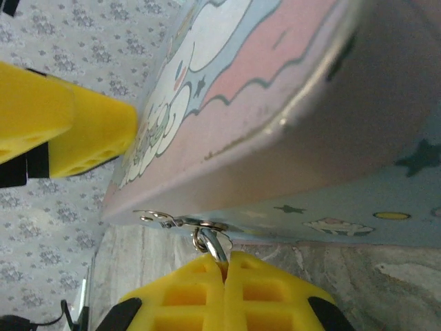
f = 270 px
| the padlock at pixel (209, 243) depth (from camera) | 9.1 cm. |
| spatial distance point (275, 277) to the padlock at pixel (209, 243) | 2.6 cm. |
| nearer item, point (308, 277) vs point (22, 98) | Point (22, 98). |
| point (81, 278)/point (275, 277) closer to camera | Point (275, 277). |
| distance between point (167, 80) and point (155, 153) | 4.0 cm. |
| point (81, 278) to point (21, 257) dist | 14.4 cm. |
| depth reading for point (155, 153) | 8.2 cm. |
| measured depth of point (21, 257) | 62.1 cm. |
